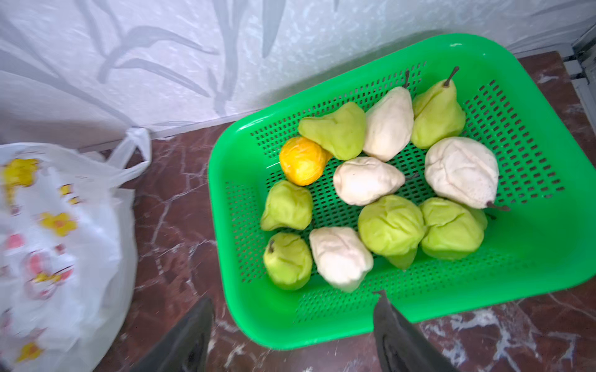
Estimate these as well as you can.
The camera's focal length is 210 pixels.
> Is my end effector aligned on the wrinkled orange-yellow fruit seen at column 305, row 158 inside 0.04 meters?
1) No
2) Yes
2)
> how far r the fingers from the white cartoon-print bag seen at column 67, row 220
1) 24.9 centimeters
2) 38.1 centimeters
2)
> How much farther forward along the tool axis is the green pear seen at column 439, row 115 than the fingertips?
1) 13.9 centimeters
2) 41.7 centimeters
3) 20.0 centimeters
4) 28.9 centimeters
3)
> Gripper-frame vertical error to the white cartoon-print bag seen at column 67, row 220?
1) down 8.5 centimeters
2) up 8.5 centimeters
1)
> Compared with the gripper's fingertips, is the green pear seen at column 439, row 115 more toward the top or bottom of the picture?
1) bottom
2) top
2)
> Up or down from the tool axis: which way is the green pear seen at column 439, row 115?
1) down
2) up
2)
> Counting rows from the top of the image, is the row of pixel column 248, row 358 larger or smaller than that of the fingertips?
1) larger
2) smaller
1)
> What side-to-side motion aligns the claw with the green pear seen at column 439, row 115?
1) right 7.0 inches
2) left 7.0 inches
1)
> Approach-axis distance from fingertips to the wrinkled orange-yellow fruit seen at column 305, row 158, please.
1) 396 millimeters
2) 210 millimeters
2)
